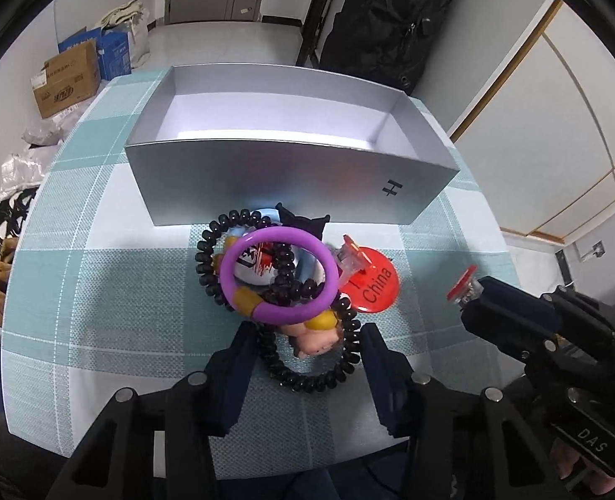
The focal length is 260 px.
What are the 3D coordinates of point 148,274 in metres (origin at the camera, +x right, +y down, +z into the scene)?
(-0.088, 0.012, 0.122)

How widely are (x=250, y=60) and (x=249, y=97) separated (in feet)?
4.381

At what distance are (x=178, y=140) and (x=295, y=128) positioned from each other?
130 millimetres

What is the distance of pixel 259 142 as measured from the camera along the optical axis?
102 millimetres

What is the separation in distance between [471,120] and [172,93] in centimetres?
45.7

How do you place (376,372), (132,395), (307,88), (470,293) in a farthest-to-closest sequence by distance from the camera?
(307,88), (470,293), (376,372), (132,395)

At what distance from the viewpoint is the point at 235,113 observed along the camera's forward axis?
0.177m

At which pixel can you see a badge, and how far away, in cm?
(372,289), 14.3 cm

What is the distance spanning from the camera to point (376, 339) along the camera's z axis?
98 mm

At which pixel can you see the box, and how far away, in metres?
[291,182], 0.129 metres

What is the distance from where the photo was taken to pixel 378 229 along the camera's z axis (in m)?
0.175

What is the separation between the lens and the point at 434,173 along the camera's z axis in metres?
0.134

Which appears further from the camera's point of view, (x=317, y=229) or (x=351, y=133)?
(x=351, y=133)

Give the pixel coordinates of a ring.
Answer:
(462, 284)

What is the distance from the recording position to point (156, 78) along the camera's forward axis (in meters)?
0.214

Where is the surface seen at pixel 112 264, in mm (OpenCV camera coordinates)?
(-113, 6, 117)

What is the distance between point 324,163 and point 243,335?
3.41 inches

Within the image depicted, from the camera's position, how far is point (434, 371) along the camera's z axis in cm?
13.4

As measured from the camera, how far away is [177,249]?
0.438 feet

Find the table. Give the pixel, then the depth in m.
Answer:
(112, 283), 0.113 m

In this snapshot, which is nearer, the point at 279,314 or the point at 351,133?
the point at 279,314
